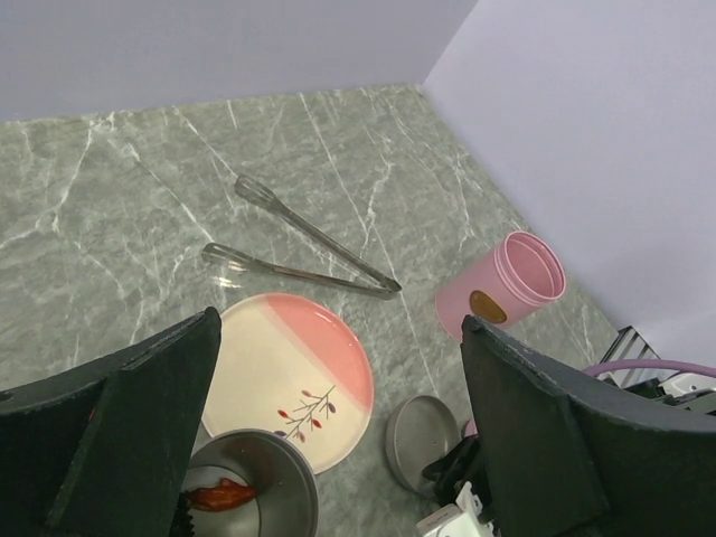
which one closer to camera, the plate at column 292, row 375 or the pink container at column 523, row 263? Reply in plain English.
The plate, I think.
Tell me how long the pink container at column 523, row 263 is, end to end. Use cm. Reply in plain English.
Maybe 18.3 cm.
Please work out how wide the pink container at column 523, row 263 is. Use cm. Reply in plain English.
9.5 cm wide.
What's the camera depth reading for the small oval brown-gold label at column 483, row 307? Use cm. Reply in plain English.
I'd estimate 59.0 cm.
